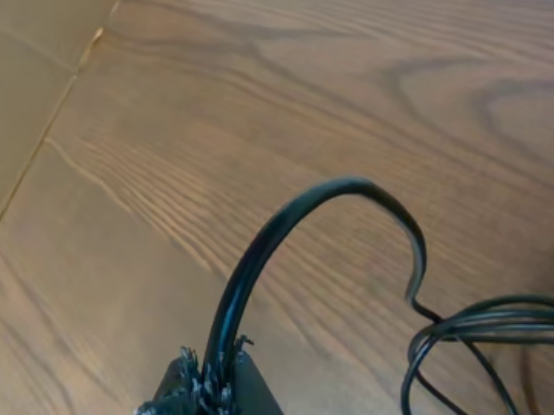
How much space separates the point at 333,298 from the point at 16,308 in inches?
19.38

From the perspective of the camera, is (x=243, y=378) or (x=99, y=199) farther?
(x=99, y=199)

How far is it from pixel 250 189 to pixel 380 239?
0.15 metres

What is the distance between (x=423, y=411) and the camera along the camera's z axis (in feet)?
1.27

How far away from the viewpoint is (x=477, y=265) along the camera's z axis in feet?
1.32

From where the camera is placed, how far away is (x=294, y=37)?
1.861ft

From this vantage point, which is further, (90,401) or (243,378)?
(90,401)

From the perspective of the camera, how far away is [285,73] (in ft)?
1.83

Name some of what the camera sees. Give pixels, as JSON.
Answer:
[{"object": "black cord", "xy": [327, 192]}]

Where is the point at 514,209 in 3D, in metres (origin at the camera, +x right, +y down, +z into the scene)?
(0.174, 0.002, 0.403)

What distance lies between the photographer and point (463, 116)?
0.44 metres

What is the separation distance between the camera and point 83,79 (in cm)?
76.7

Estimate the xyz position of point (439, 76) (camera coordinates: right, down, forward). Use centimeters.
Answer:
(13.9, -11.5, 46.6)

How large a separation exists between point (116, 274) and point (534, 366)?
1.435 ft

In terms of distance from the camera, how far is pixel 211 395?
0.246ft

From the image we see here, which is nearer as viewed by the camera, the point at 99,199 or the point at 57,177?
the point at 99,199

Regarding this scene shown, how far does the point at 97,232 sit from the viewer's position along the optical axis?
636 mm

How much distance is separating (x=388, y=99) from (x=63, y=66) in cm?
53.7
